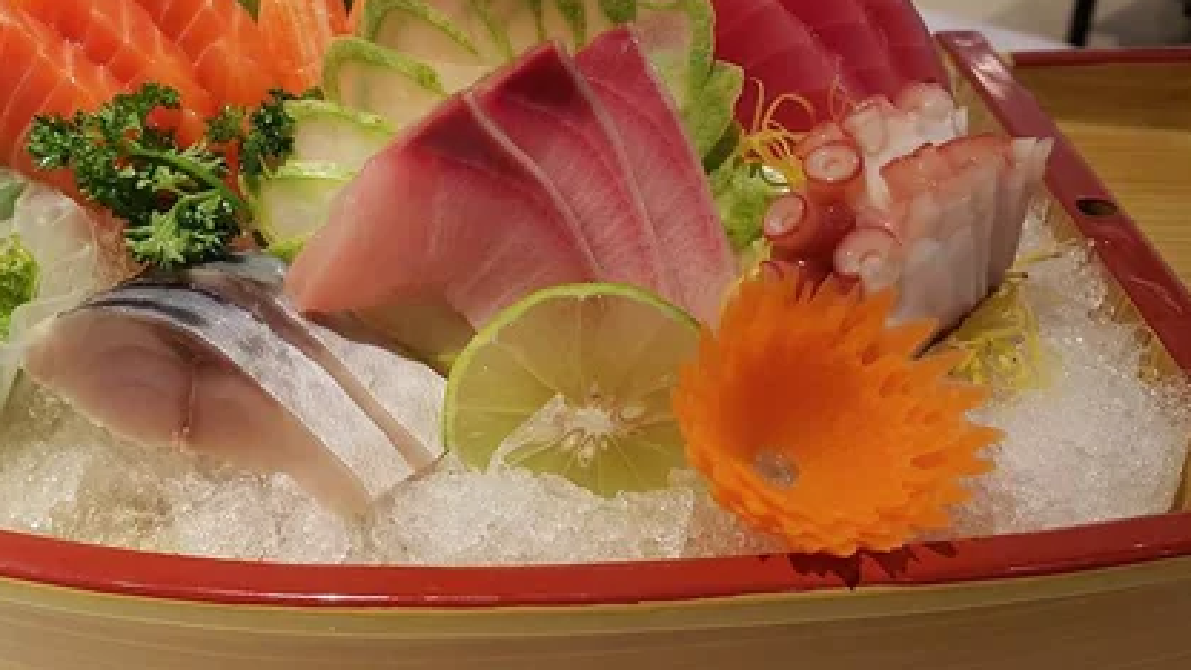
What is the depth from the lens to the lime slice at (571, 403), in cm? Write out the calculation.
Edge pixels: (446, 389), (674, 389)
Real span across the view ≈ 4.3 cm
Apparent span = 674 - 446 = 228 px
Focal length ≈ 1640 px
Depth = focal length · real span / apparent span = 1640 · 4.3 / 228 = 30.9 cm
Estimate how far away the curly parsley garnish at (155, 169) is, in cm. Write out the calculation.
Edge pixels: (25, 149), (292, 149)
Real span across the view ≈ 5.6 cm
Apparent span = 292 - 25 = 267 px
Depth = focal length · real span / apparent span = 1640 · 5.6 / 267 = 34.4 cm
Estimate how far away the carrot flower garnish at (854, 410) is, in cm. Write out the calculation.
Edge pixels: (703, 330), (951, 515)
Real span across the view ≈ 5.3 cm
Apparent span = √((951 - 703)² + (515 - 330)²) = 309 px
Depth = focal length · real span / apparent span = 1640 · 5.3 / 309 = 28.1 cm
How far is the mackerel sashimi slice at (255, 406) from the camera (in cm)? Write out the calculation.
Edge pixels: (54, 320), (434, 454)
Real span across the view ≈ 7.5 cm
Apparent span = √((434 - 54)² + (454 - 320)²) = 403 px
Depth = focal length · real span / apparent span = 1640 · 7.5 / 403 = 30.5 cm
